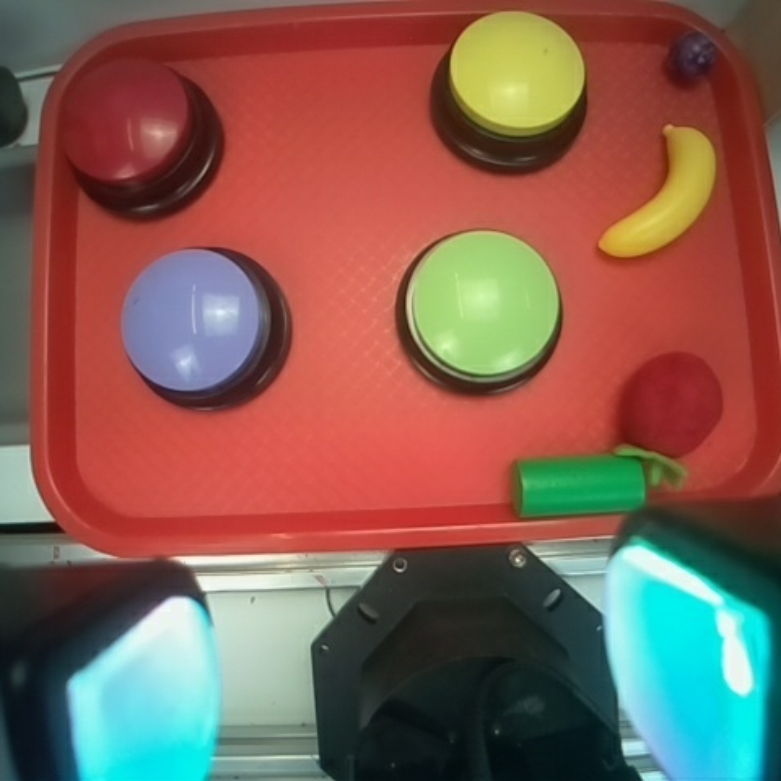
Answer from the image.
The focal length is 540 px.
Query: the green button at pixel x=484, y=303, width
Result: 0.074 m
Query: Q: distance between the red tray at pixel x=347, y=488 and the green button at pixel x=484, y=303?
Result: 0.121 m
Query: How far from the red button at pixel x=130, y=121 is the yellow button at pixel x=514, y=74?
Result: 0.201 m
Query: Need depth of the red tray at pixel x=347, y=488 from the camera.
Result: 0.287 m
